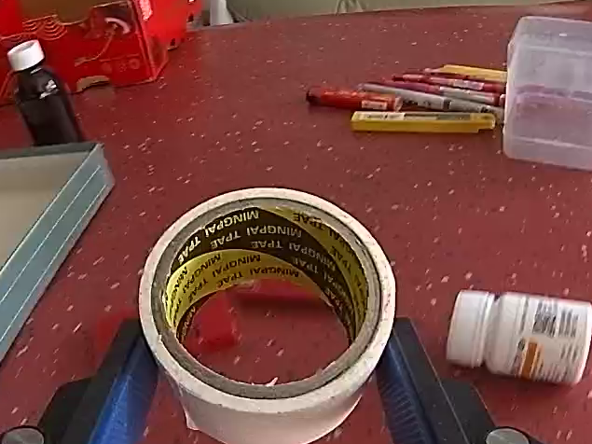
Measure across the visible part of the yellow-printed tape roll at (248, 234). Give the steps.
True size ~ 4.6 cm
Opposite edges: (162, 369), (385, 258)
Size in the image = sqrt((385 - 162)**2 + (369 - 258)**2) = 249 px
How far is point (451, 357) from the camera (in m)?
0.21
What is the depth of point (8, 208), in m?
0.40
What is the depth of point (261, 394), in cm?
9.3
